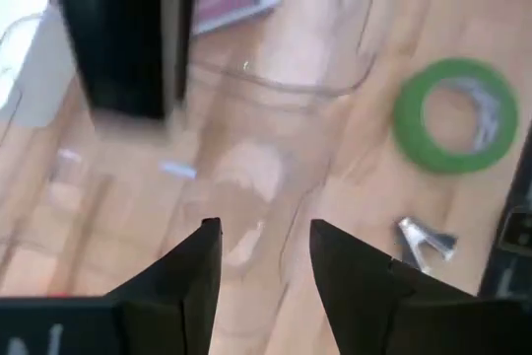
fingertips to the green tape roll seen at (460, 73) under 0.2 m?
No.
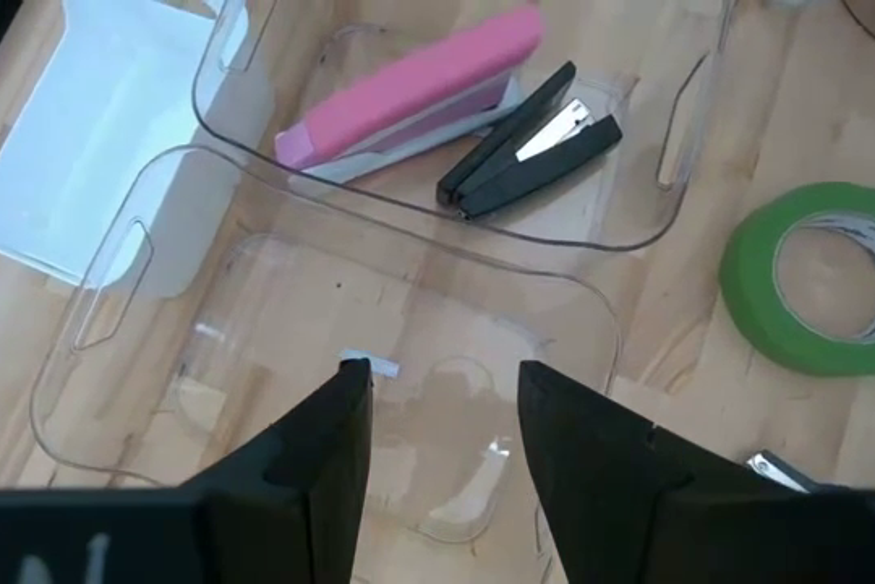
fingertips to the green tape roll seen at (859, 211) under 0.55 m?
Yes.
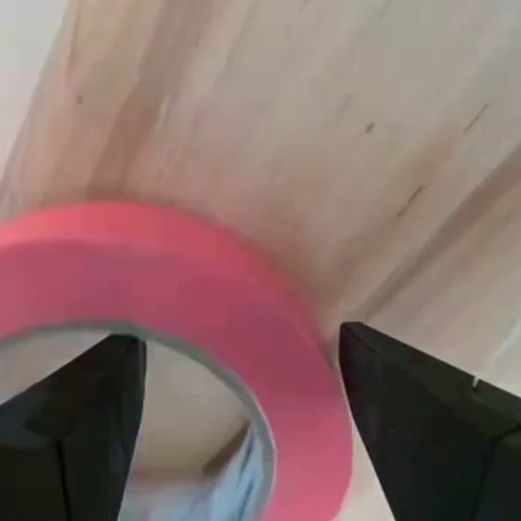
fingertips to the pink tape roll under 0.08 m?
Yes.
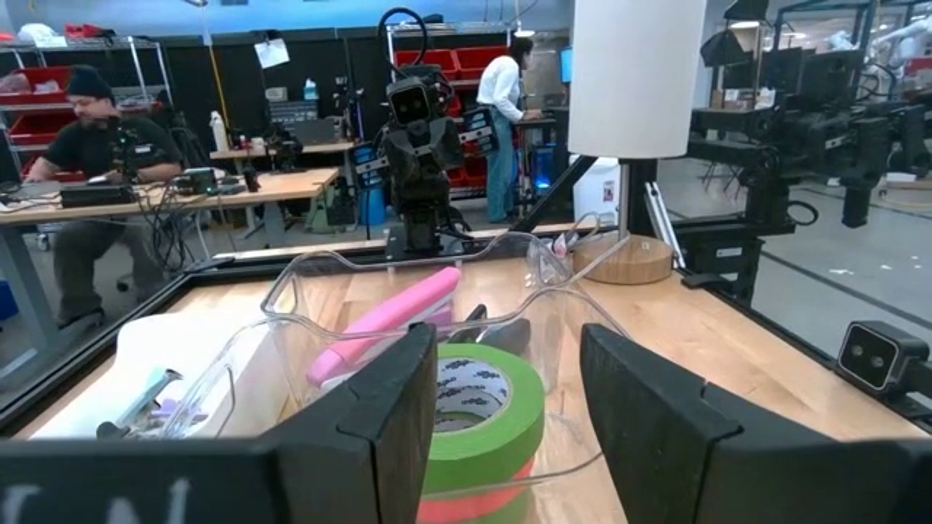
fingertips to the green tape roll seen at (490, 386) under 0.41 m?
Yes.
